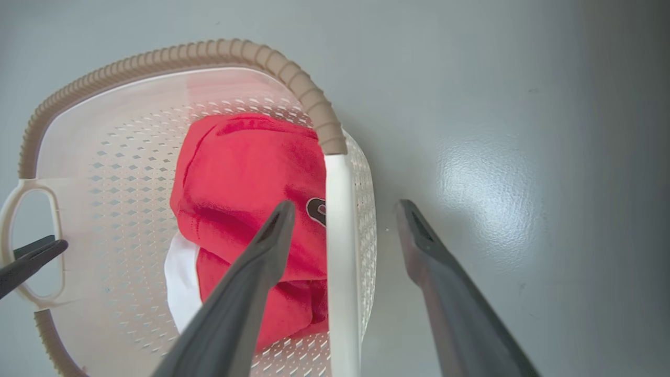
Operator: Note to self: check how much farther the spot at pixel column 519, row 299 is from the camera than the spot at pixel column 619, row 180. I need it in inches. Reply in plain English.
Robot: Measured from the camera, the spot at pixel column 519, row 299 sits behind the spot at pixel column 619, row 180 by 1.3 in.
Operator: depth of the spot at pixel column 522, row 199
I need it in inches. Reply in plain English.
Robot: The distance from the camera to the spot at pixel column 522, row 199 comes out to 8.1 in.
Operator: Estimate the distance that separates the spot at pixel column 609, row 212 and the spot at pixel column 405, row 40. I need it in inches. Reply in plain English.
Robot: The distance of the spot at pixel column 609, row 212 from the spot at pixel column 405, row 40 is about 8.3 in.
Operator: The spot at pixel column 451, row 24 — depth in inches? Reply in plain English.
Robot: Measured from the camera, the spot at pixel column 451, row 24 is 8.4 in away.
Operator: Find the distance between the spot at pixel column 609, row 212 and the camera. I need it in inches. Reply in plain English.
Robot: The camera is separated from the spot at pixel column 609, row 212 by 7.2 in.
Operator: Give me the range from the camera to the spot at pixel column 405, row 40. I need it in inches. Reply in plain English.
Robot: The distance from the camera to the spot at pixel column 405, row 40 is 8.7 in.
